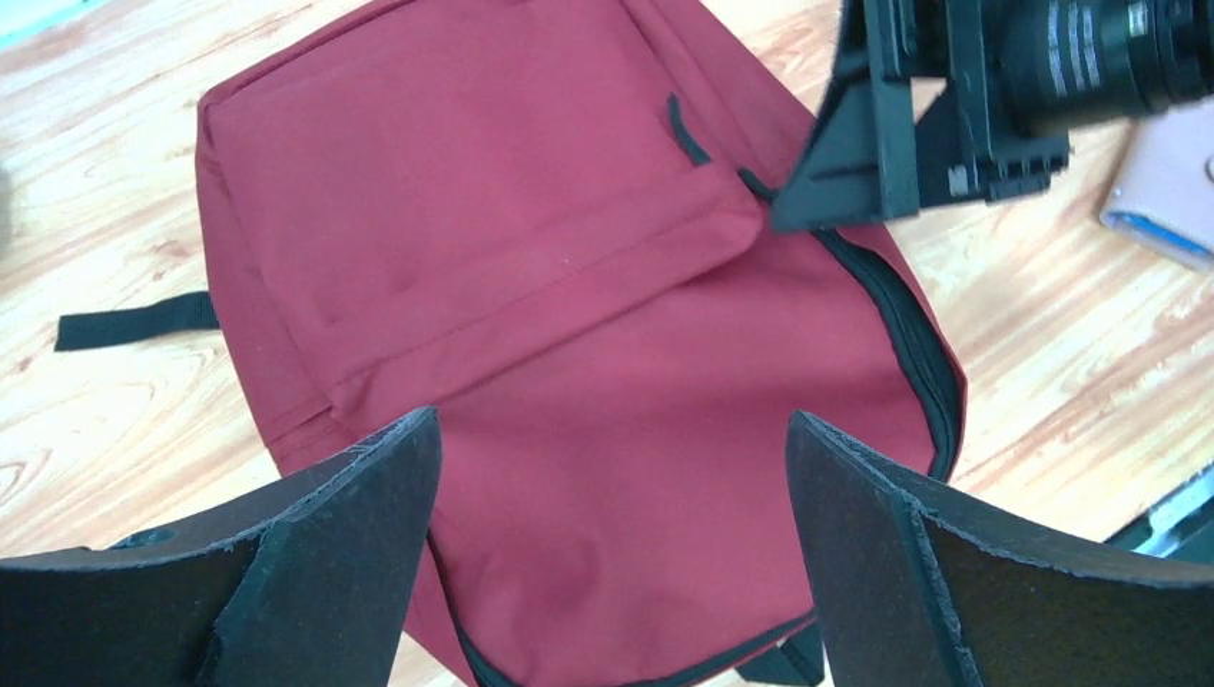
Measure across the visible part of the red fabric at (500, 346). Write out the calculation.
Physical span ≈ 30.1 cm
Endpoints: (263, 437), (794, 235)
Span in the image = √((794 − 263)² + (437 − 235)²) = 568 px
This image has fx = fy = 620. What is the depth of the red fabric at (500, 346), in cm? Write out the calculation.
Distance = focal length × physical span ÷ span in the image = 620 × 30.1 ÷ 568 = 32.9 cm
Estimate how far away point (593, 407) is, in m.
0.29
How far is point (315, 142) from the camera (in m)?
0.34
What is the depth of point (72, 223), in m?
0.43
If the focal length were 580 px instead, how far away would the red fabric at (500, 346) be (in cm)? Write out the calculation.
Distance = focal length × physical span ÷ span in the image = 580 × 30.1 ÷ 568 = 30.7 cm
